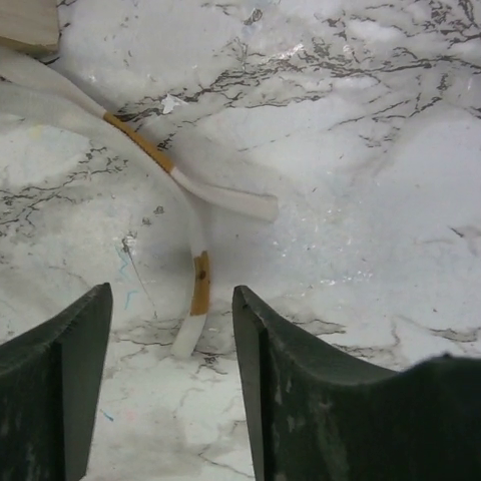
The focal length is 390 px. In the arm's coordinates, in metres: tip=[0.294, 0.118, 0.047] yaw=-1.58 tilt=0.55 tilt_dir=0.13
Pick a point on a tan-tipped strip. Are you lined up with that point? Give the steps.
Tan-tipped strip: at (148, 147)
Where the gripper would land: (180, 262)
Error right in the picture ≈ -0.010 m
Error up in the picture ≈ 0.052 m
Picture right, in the arm's axes = (cos(yaw), sin(yaw)) = (cos(-1.58), sin(-1.58)) = (-0.009, -1.000)
Picture up, in the arm's axes = (-sin(yaw), cos(yaw)) = (1.000, -0.009)
Move = error right × picture right + error up × picture up = -0.010 × (-0.009, -1.000) + 0.052 × (1.000, -0.009) = (0.052, 0.010) m
Target = tip + move = (0.294, 0.118) + (0.052, 0.010) = (0.346, 0.128) m
Distance to move = √(0.052² + 0.010²) = 0.053 m
Lined up (within 0.02 m)? 0.053 ≥ 0.02, so no
